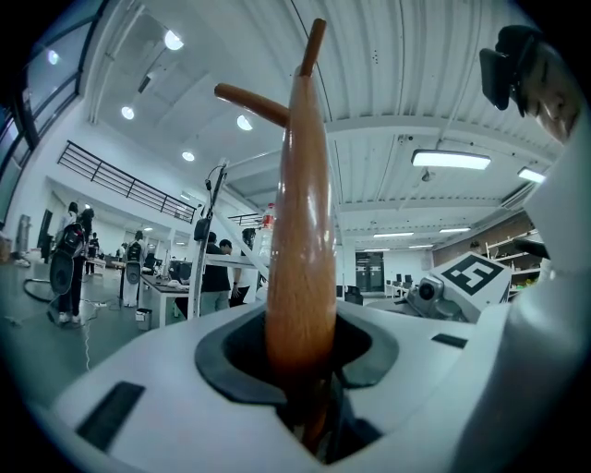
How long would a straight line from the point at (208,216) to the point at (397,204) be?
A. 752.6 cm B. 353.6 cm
B. 353.6 cm
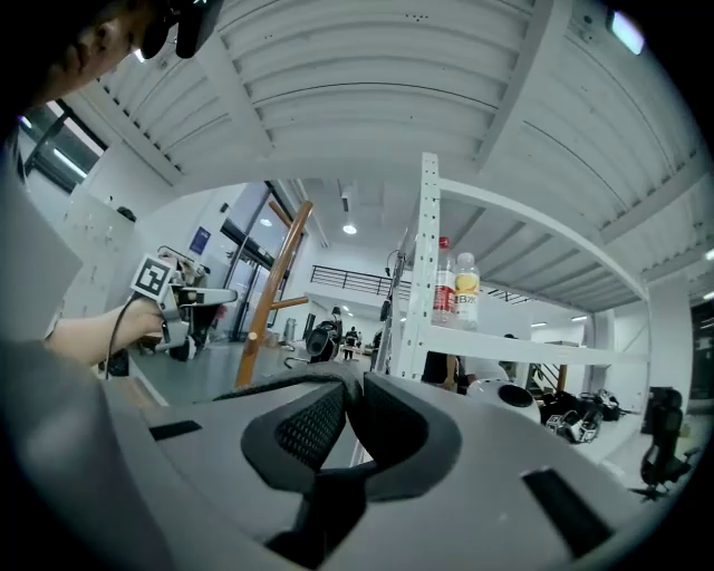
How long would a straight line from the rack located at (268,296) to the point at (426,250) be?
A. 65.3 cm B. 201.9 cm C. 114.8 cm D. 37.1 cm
D. 37.1 cm
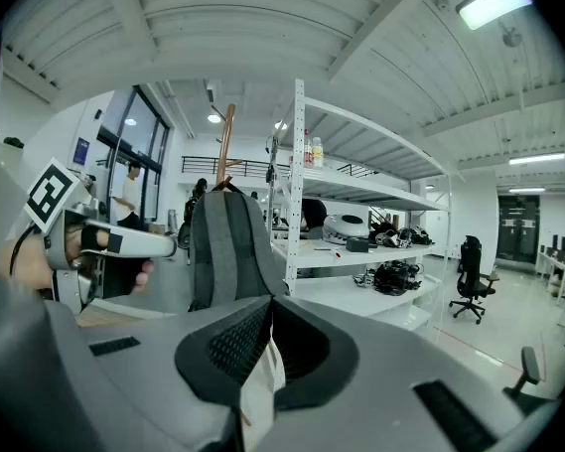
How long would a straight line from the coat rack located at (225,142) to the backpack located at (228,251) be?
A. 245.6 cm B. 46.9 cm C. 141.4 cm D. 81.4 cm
B. 46.9 cm
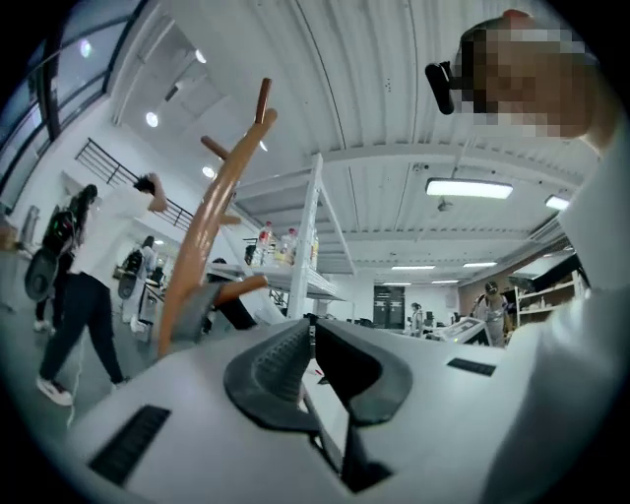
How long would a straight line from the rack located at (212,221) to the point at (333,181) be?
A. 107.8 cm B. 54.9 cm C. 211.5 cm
C. 211.5 cm
